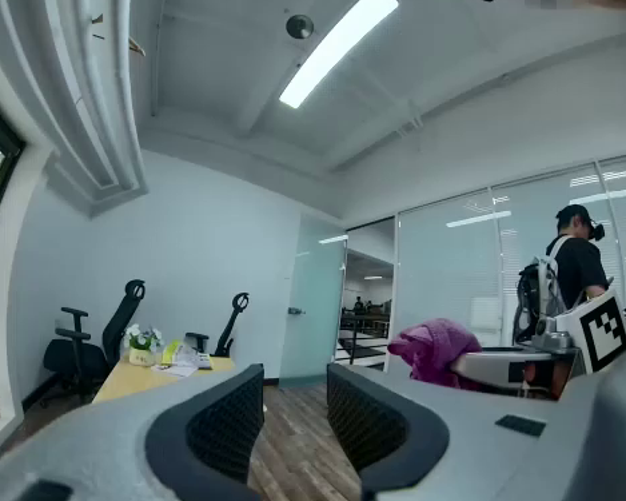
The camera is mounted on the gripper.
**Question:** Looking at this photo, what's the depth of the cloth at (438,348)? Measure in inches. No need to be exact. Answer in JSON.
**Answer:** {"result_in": 6}

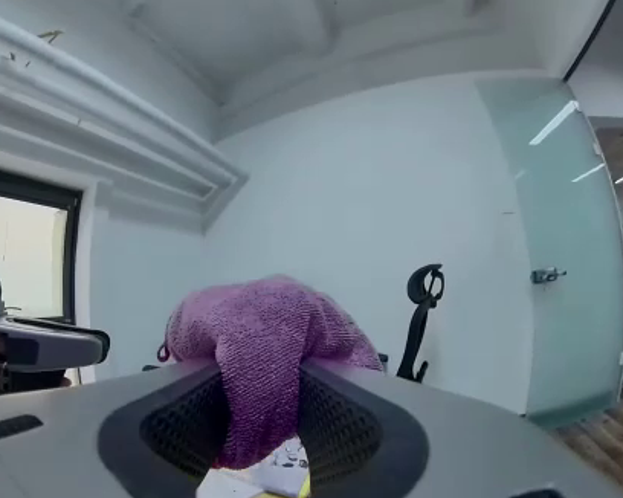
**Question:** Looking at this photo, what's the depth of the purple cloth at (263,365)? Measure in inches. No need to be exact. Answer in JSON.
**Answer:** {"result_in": 3}

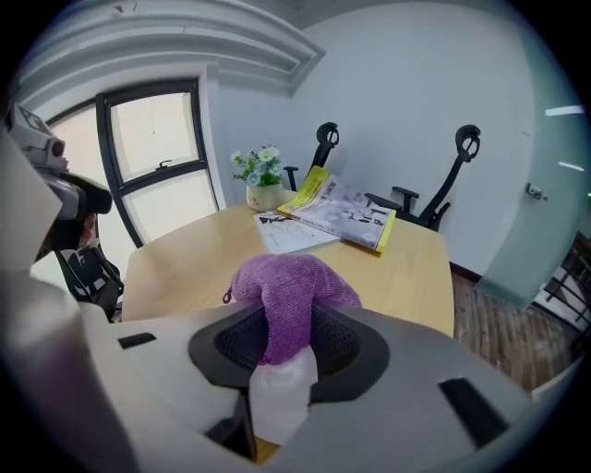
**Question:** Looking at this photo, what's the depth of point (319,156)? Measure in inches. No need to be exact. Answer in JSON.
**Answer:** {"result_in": 35}

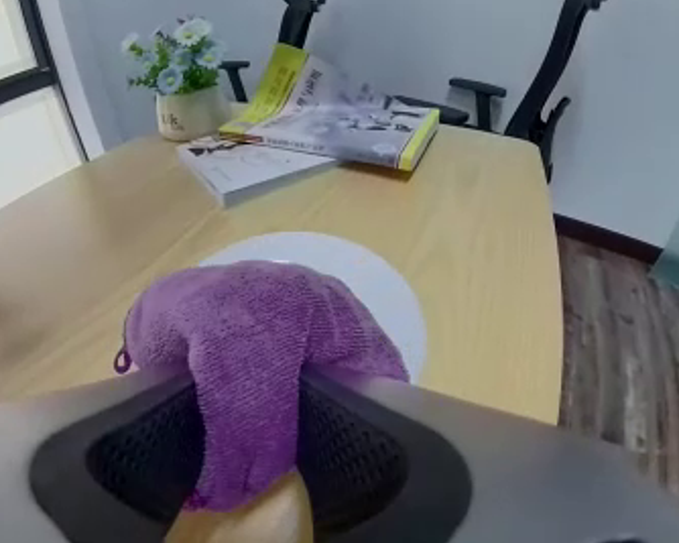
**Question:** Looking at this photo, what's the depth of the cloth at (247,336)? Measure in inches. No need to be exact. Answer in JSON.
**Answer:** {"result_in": 4}

